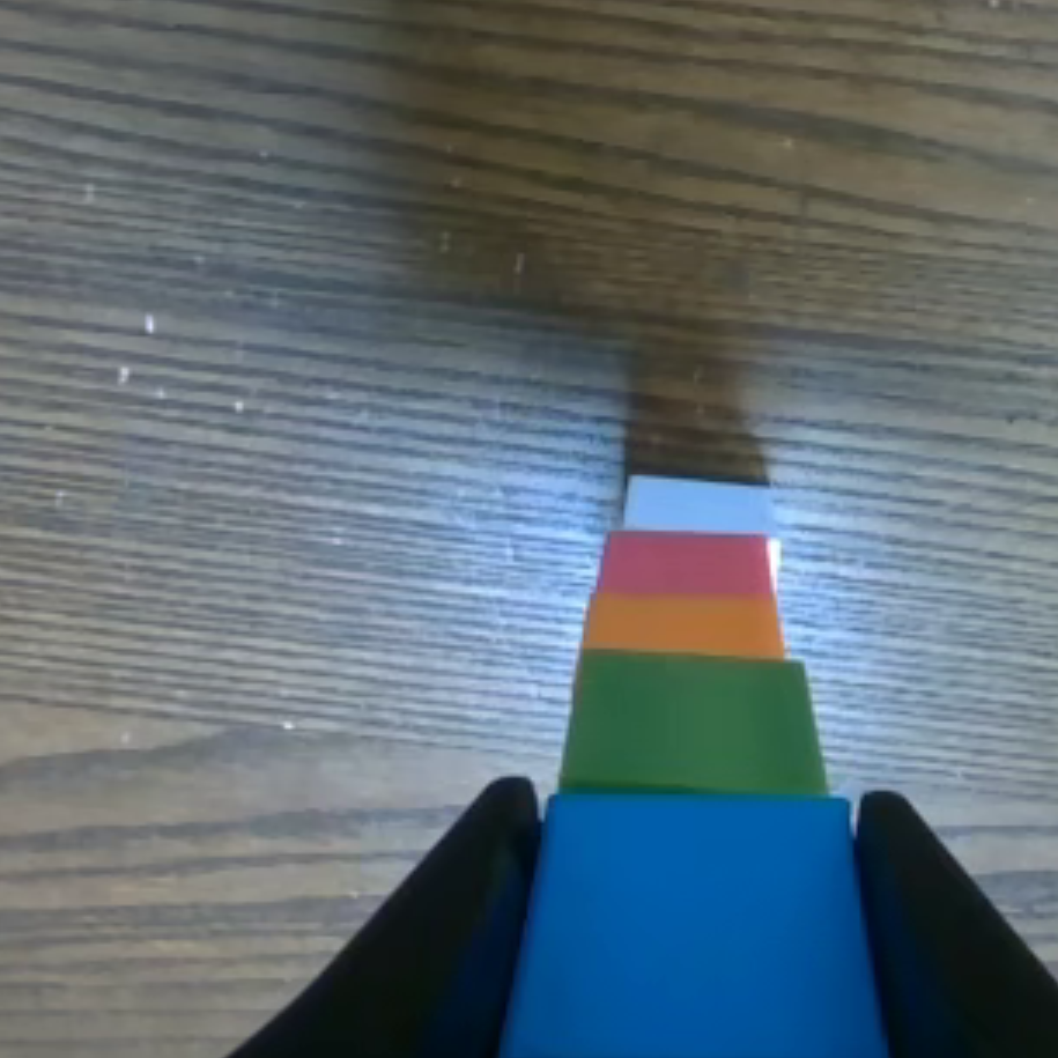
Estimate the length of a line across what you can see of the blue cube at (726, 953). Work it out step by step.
Physical span ≈ 2.3 cm
Edges: (522, 953), (865, 953)
Span in the image = 865 - 522 = 343 px
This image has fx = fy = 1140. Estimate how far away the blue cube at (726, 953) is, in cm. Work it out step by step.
Depth = focal length × physical span / span in the image = 1140 × 2.3 / 343 = 7.6 cm
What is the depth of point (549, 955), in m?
0.074
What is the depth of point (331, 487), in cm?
20.7
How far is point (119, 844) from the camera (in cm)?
23.2
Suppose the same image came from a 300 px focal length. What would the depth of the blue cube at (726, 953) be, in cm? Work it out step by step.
Depth = focal length × physical span / span in the image = 300 × 2.3 / 343 = 2.0 cm
